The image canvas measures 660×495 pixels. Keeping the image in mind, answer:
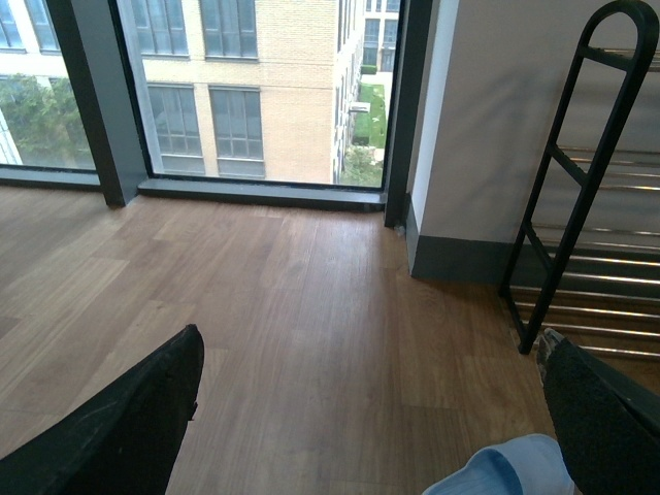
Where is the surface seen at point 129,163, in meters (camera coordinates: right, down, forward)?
(-0.600, -0.269, 1.228)

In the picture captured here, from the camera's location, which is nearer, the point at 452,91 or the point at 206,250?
the point at 452,91

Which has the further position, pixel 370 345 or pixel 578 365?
pixel 370 345

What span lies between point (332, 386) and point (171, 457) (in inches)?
24.86

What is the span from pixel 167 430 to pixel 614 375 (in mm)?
88

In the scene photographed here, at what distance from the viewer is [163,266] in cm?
98.3

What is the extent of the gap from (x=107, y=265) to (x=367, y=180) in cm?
76.0

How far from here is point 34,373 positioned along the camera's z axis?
2.328 ft

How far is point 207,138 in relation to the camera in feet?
4.118

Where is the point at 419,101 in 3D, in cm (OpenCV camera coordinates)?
(20.4, -34.5, 93.3)

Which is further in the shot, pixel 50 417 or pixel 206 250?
pixel 206 250

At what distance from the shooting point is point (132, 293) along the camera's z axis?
0.898 meters

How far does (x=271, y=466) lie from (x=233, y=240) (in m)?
0.635

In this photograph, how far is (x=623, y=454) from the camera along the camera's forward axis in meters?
0.072

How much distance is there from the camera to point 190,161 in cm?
129.8

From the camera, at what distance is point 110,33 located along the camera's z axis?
1.082m

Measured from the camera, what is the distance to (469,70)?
68.3 cm

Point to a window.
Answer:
(238,62)
